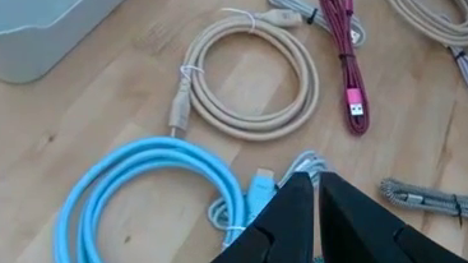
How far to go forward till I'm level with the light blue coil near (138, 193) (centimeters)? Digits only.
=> 19.4
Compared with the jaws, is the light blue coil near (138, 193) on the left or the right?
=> left
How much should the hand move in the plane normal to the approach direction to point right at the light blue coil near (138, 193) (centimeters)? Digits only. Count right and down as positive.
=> [-12.1, 11.8]
